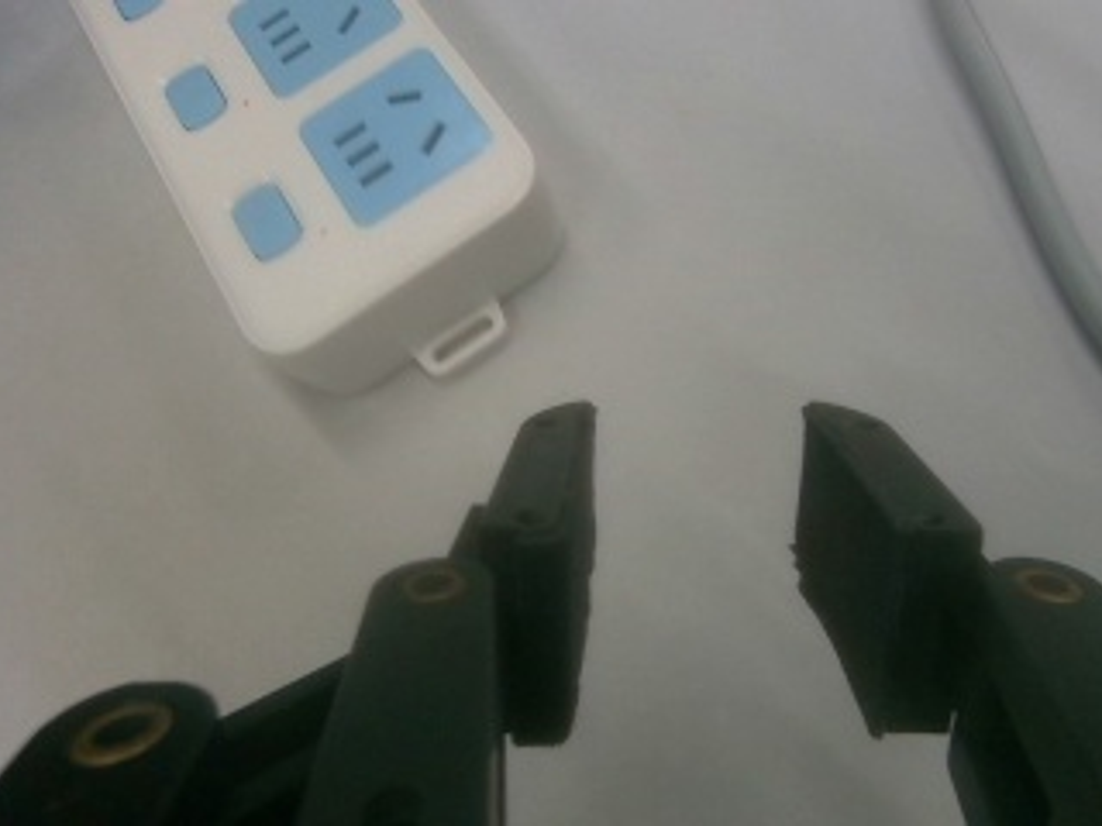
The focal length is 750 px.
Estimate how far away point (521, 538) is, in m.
0.072
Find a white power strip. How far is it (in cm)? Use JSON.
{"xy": [342, 153], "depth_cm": 16.0}
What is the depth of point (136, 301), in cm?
19.2
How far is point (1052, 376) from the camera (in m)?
0.154
